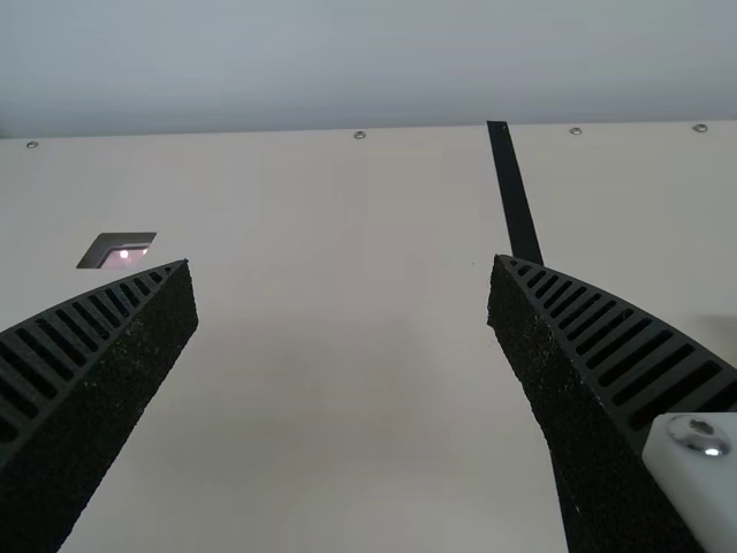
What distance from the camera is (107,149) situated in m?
0.576

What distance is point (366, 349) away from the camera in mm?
343

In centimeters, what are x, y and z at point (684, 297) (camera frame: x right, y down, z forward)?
(25.3, 1.7, 35.9)

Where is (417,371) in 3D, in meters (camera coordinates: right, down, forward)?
(0.035, 0.069, 0.328)

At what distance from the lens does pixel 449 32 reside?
0.536 meters

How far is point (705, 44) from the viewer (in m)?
0.529

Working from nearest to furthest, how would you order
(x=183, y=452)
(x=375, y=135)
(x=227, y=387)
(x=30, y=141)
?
(x=183, y=452) → (x=227, y=387) → (x=375, y=135) → (x=30, y=141)

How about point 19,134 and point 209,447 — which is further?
point 19,134

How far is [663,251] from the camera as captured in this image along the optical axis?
15.52 inches

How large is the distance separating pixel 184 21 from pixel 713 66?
642mm

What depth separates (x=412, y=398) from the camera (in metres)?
0.314

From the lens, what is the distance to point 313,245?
42.6 cm

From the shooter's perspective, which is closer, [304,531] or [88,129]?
[304,531]

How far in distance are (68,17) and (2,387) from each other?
0.651 meters

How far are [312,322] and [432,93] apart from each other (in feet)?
1.230

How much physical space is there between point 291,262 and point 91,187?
286mm

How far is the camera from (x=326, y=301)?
14.92 inches

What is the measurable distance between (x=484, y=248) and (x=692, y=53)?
15.51 inches

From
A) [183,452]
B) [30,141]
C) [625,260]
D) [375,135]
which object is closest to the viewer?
[183,452]

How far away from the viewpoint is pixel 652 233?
41.1 cm

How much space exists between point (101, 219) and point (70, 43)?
0.872 ft

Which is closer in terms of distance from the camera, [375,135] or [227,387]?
[227,387]

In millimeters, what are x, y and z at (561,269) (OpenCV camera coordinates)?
(165, -6, 388)
